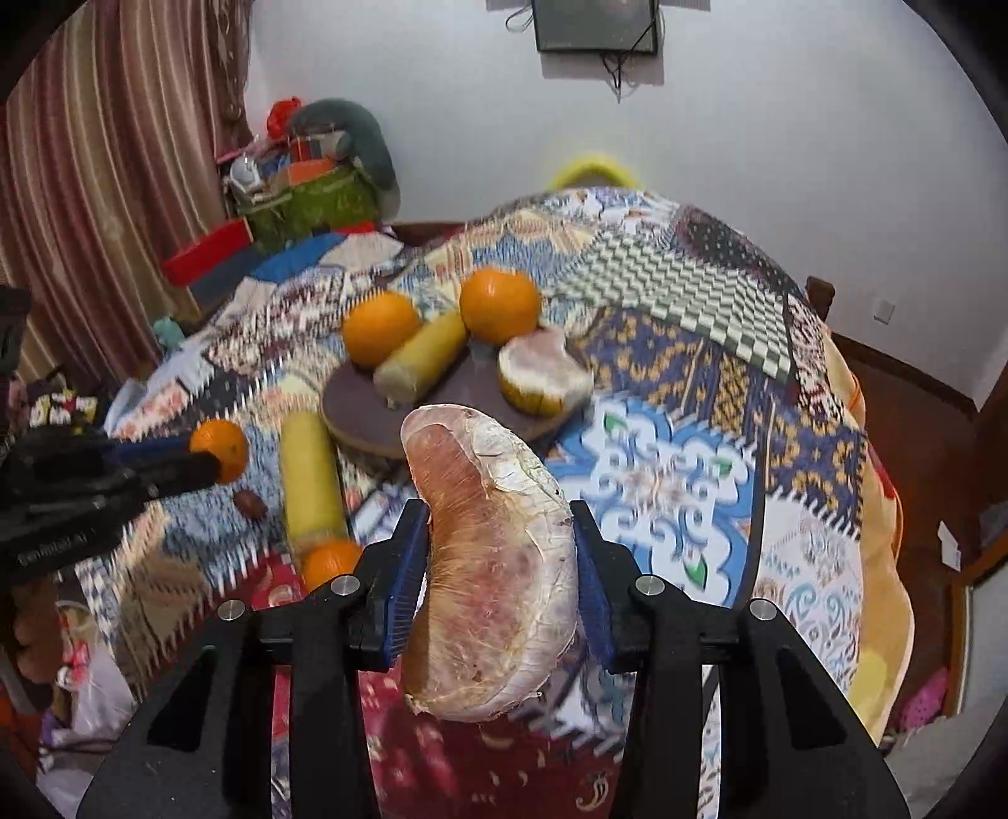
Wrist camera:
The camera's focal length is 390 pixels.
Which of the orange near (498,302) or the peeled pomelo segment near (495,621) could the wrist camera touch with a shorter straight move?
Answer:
the peeled pomelo segment
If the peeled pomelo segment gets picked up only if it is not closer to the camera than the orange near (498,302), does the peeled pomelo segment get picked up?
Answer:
no
